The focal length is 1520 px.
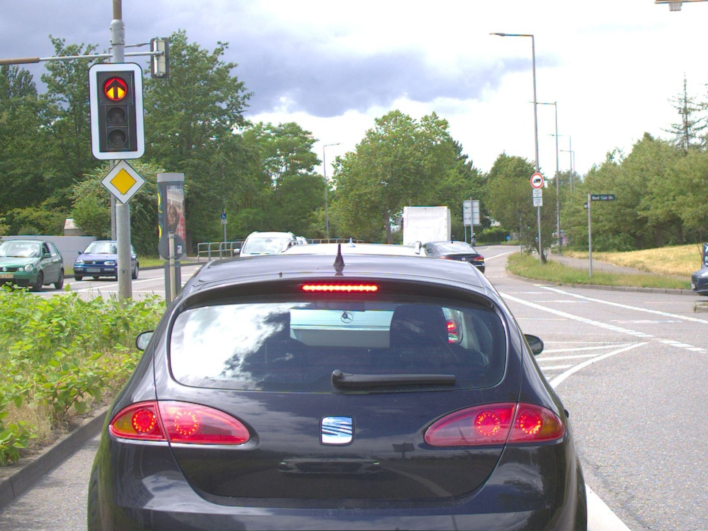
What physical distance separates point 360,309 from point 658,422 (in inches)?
317

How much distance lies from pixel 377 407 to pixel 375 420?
1.8 inches

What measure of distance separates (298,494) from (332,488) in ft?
0.38

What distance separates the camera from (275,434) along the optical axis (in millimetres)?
4857

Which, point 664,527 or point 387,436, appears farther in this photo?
point 664,527

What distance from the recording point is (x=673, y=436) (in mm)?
11994

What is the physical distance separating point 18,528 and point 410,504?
380cm

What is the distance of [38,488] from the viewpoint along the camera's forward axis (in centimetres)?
897

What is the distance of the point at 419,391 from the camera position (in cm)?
494

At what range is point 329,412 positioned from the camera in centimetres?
476

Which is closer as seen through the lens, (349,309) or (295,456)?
(295,456)

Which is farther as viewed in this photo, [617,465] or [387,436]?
[617,465]

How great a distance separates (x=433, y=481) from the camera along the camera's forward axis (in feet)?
15.6

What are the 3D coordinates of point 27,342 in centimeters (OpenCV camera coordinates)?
(-320, 75, 1482)

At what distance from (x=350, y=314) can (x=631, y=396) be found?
34.0ft

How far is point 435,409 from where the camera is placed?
16.0 feet

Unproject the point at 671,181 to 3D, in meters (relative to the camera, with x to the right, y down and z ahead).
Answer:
(16.65, -4.37, 79.55)

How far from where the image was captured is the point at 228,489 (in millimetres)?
4801

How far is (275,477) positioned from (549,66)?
2471 inches

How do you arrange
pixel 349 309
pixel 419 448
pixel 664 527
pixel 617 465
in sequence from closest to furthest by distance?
pixel 419 448
pixel 349 309
pixel 664 527
pixel 617 465

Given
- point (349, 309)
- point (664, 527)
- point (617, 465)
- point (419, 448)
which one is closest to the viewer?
point (419, 448)

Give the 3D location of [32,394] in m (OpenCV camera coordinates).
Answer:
(-2.35, 0.94, 11.11)

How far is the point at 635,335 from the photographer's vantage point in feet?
78.6
